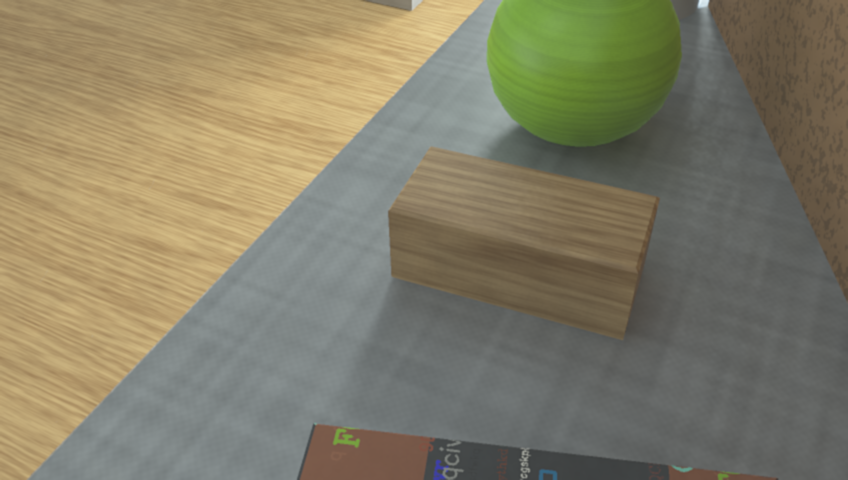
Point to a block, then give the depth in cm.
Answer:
[522, 239], 20.5 cm

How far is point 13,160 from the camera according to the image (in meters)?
1.501

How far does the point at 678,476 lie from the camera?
0.146 m

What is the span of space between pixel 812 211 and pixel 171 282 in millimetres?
1137

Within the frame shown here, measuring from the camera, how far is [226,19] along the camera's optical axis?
1901 mm

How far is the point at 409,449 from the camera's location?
151 millimetres

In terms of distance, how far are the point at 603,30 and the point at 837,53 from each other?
0.066m

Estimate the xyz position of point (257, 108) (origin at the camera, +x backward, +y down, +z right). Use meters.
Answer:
(-1.621, -0.260, -0.329)

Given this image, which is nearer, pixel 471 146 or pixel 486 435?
pixel 486 435

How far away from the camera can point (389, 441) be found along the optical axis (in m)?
0.152

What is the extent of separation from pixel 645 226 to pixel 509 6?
3.46 inches

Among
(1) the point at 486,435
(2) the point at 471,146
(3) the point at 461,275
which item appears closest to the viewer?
(1) the point at 486,435

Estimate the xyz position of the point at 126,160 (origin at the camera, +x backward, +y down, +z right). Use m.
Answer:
(-1.497, -0.145, -0.543)

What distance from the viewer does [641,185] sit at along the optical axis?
26.2 centimetres

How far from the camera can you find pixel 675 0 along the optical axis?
1.103 ft

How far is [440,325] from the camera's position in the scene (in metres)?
0.219

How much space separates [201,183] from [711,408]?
133.7 centimetres

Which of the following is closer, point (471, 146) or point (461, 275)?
point (461, 275)
